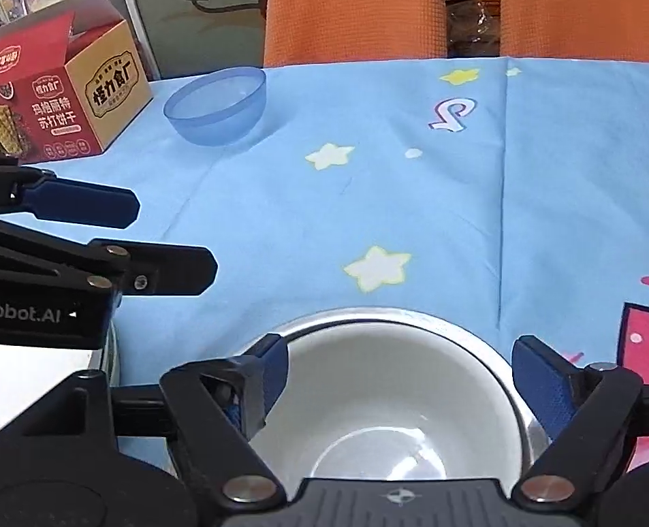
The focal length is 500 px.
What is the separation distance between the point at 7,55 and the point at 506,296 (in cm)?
55.6

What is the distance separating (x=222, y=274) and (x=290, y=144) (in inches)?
5.79

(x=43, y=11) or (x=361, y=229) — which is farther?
(x=43, y=11)

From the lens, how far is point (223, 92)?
475 mm

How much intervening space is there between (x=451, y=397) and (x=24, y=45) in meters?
0.535

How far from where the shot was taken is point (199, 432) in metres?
0.074

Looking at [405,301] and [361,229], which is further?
[361,229]

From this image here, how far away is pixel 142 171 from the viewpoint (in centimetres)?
44.4

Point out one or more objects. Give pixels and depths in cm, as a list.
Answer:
- white bowl [383,400]: 21.4 cm
- steel bowl [376,316]: 20.5 cm

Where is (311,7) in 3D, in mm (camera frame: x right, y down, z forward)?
(-37, -477, 874)

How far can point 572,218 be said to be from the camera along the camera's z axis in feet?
0.928

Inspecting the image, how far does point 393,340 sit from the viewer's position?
0.663 feet

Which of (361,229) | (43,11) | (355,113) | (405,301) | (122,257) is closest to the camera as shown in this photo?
(122,257)

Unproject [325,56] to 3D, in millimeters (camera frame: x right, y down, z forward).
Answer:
(-6, -392, 918)

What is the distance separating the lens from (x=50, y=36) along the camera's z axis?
43.2 cm

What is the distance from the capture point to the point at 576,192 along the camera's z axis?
298mm

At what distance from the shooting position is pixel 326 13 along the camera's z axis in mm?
870

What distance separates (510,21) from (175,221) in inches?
27.04
